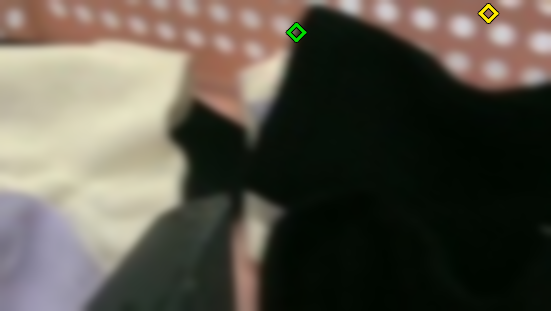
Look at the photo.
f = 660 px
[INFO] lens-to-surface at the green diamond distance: 22.4 centimetres.
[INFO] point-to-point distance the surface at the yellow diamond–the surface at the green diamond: 7.2 centimetres.
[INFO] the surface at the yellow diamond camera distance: 23.7 centimetres.
